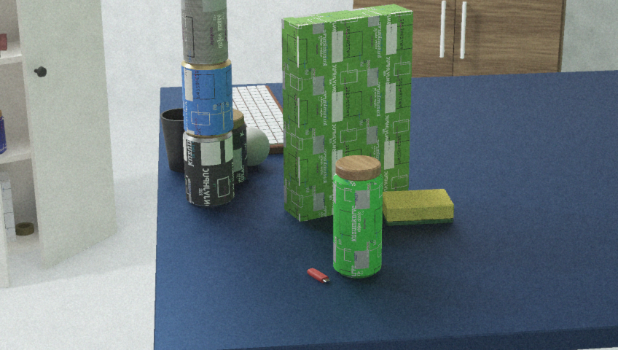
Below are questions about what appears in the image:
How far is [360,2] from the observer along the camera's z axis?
11.390 ft

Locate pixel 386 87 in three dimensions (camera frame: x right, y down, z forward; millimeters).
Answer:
(113, -127, 1708)

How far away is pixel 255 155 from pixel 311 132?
9.64 inches

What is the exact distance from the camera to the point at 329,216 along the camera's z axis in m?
1.731

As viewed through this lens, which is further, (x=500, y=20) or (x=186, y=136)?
(x=500, y=20)

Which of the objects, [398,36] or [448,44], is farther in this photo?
[448,44]

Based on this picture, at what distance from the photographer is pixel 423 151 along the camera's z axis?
6.540 feet

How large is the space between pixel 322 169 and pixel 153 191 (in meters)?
2.039

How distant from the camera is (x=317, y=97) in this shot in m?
1.658

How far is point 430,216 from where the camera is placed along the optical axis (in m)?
1.698

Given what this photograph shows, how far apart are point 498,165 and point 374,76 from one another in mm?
344

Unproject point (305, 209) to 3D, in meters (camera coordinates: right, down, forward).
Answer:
(-0.005, 0.051, 1.710)

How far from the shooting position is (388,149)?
1.744 m

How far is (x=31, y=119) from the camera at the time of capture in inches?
117.80

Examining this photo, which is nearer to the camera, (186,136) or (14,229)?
(186,136)

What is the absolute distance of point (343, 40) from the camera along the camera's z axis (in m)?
1.648

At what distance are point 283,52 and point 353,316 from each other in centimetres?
42.6
